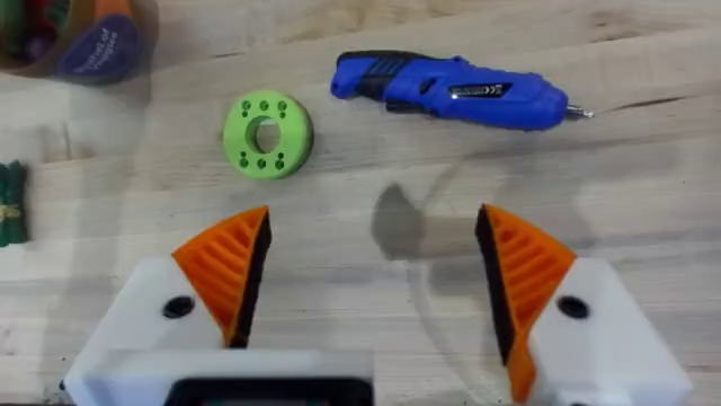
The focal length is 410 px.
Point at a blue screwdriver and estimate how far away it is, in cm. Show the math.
Pixel: (451, 91)
Edge pixels: (336, 71), (578, 106)
Size in the image = √((578 − 336)² + (106 − 71)²) = 245 px
Actual size ≈ 21.6 cm
Distance from the camera = focal length × actual size / size in the image = 410 × 21.6 / 245 = 36.1 cm
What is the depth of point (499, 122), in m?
0.347
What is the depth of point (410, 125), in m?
0.393
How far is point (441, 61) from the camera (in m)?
0.356
